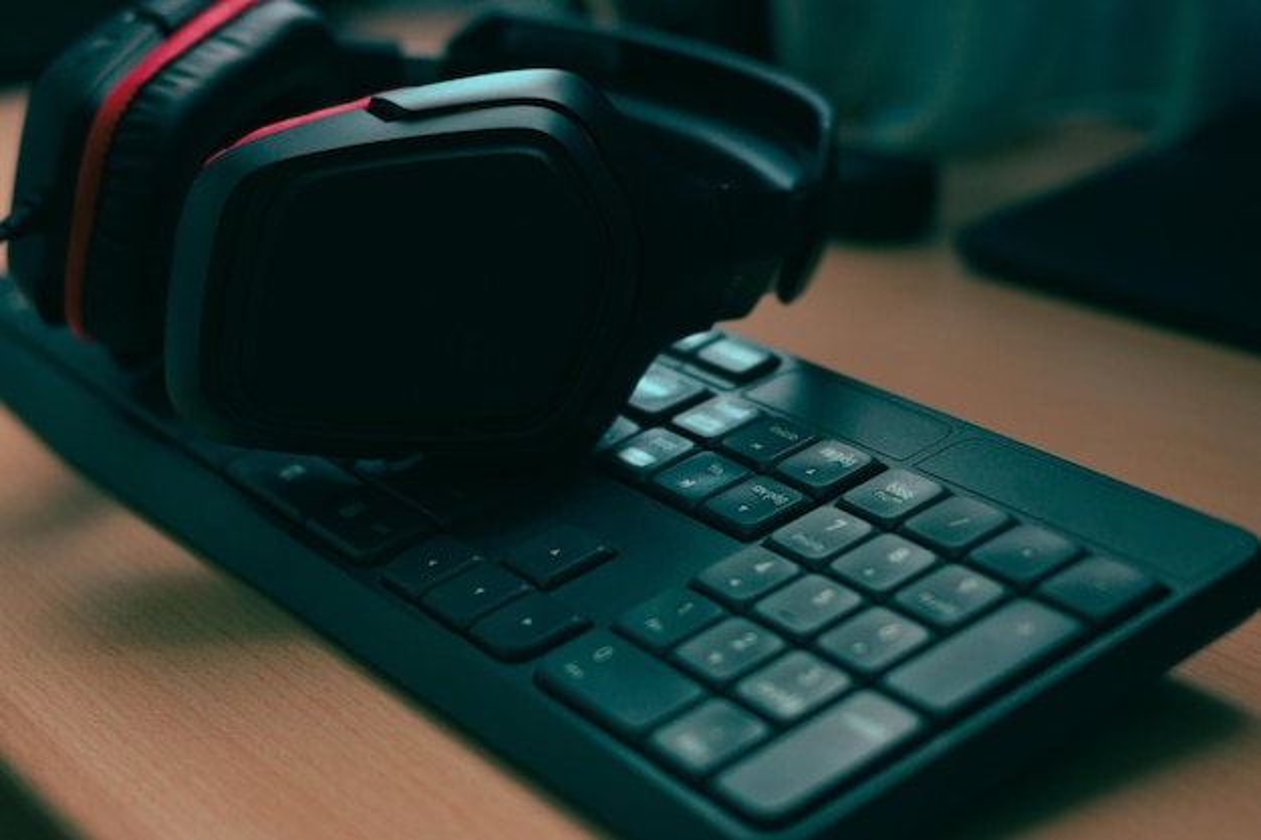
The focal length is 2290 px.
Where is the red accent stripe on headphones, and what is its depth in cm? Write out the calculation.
Pixel: (293, 123)
Edge pixels: (206, 160), (371, 97)
Size in pixels = sqrt((371 - 206)**2 + (160 - 97)**2) = 177 px
True size ~ 4.2 cm
Distance from the camera = focal length * true size / size in pixels = 2290 * 4.2 / 177 = 54.3 cm
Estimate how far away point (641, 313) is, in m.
0.571
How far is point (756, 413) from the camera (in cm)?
59.4
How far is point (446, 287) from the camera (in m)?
0.548
